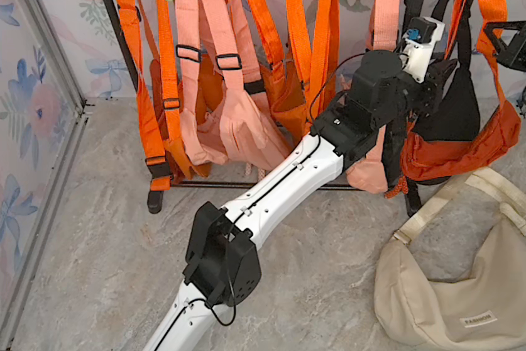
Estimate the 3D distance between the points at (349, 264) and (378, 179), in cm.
18.5
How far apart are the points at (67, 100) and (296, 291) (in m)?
0.78
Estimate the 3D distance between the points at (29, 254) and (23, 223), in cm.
7.1
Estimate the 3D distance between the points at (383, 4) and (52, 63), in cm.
79.7
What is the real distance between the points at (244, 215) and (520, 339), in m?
0.51
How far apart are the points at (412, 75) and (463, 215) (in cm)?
45.1
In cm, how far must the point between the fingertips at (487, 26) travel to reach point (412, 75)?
15.9
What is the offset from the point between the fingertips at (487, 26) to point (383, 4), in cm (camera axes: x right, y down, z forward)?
-16.7, -3.5, 0.3
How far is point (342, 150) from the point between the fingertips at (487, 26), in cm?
33.4
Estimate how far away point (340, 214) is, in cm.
102.7
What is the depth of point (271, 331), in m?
0.86
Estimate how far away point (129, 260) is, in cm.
95.5
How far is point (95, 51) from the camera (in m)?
1.15
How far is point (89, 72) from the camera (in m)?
1.20
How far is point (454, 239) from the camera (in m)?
0.99
